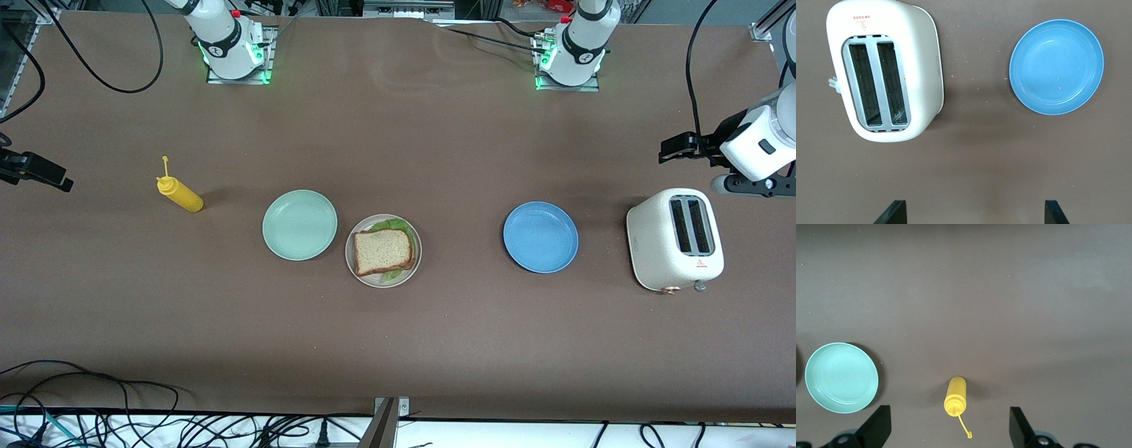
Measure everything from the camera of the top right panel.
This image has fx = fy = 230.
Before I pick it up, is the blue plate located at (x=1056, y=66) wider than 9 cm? yep
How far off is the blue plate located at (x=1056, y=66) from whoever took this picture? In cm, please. 50.6
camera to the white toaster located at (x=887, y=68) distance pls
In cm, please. 37.4
